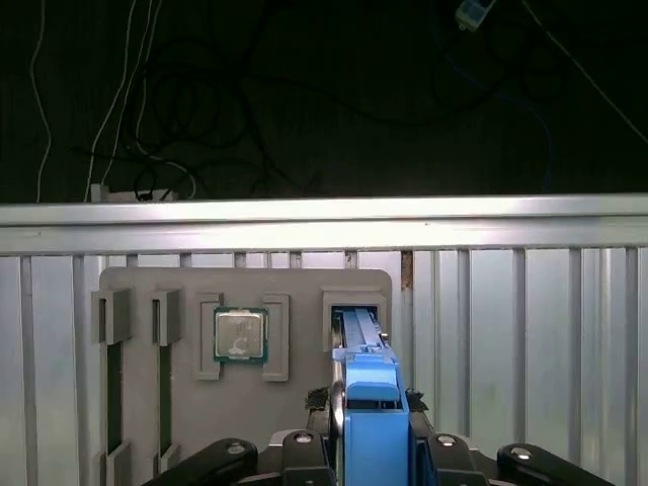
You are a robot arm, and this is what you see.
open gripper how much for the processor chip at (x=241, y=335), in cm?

3.7

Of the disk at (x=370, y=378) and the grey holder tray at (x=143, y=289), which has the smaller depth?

disk

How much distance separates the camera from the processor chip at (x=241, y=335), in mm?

267

